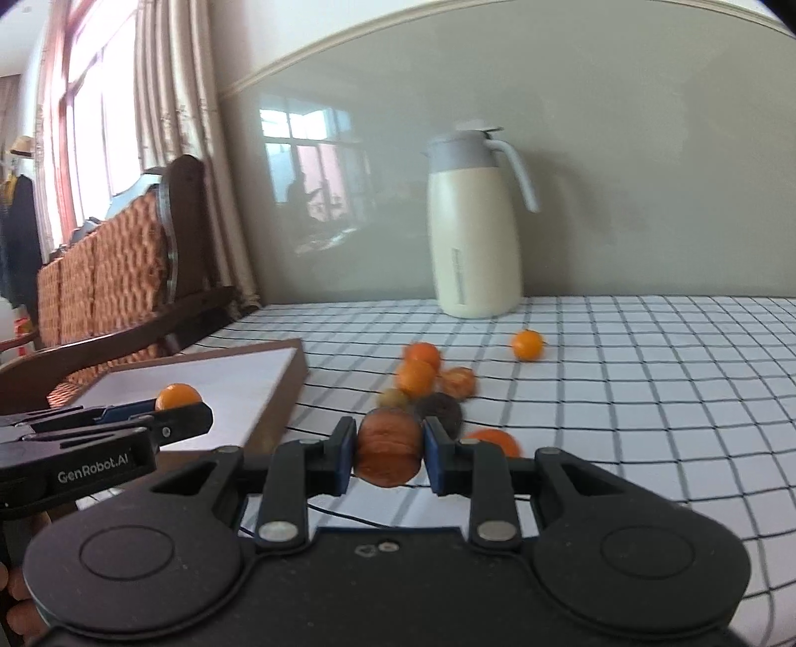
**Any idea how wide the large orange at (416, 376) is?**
36 millimetres

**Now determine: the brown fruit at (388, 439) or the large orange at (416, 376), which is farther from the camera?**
The large orange

